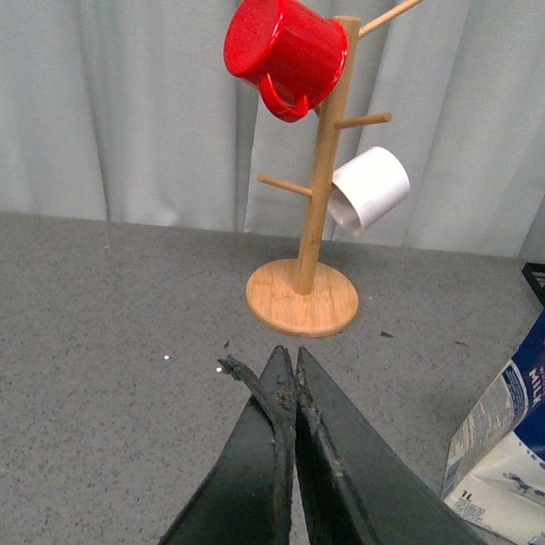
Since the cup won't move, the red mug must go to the right in the image to meet it.
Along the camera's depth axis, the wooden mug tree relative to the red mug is farther.
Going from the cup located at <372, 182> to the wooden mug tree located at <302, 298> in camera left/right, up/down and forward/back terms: 58 millimeters left, 115 millimeters down and 78 millimeters forward.
